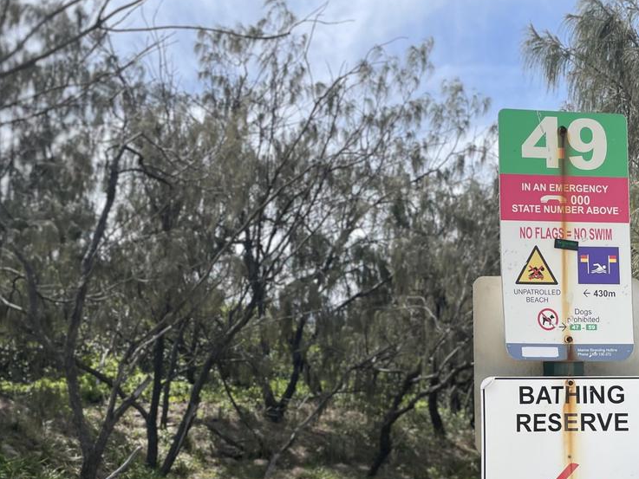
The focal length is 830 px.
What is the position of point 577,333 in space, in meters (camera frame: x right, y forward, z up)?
(0.80, 2.54, -0.29)

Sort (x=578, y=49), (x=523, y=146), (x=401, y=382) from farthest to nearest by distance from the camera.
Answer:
1. (x=401, y=382)
2. (x=578, y=49)
3. (x=523, y=146)

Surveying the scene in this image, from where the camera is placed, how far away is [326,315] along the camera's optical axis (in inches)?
506

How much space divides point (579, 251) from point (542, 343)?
12.3 inches

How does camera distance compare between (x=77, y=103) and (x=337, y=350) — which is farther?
(x=337, y=350)

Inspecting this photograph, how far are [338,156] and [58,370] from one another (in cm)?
469

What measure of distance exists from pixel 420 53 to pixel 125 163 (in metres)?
4.55

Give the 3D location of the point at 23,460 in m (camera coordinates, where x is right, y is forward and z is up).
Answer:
(-3.43, 9.66, -2.57)

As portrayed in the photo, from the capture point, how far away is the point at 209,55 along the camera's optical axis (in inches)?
450

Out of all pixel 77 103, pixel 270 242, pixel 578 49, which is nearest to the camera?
pixel 578 49

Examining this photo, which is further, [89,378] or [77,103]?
[89,378]

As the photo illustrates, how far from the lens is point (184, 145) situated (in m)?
9.87

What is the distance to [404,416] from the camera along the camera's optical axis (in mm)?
15882

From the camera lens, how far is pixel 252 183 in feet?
34.7

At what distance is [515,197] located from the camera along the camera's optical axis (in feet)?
8.53

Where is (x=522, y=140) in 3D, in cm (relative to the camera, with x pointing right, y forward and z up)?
(65, 263, 31)

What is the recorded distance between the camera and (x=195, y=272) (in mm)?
9795

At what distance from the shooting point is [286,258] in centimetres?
1153

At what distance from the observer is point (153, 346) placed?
11.2 metres

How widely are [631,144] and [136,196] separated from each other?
5.97 metres

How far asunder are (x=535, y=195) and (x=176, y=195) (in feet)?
24.3

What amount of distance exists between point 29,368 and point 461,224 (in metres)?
6.50
